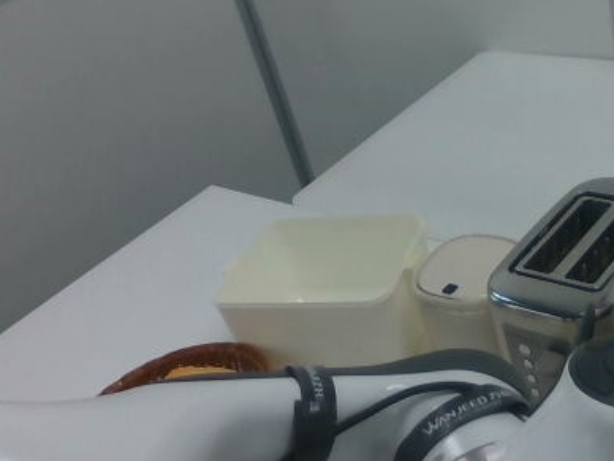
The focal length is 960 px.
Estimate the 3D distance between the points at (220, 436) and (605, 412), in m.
0.195
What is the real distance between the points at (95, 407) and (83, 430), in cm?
2.3
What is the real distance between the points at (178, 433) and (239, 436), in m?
0.062
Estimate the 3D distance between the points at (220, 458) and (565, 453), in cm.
17.7
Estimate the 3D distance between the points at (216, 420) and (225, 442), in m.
0.017
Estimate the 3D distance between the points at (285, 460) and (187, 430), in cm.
9.4
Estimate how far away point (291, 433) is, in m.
0.535
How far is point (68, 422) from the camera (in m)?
0.419
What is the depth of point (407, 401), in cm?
56.1
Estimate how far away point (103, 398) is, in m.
0.457
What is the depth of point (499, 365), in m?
0.593
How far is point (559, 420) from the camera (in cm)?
49.0
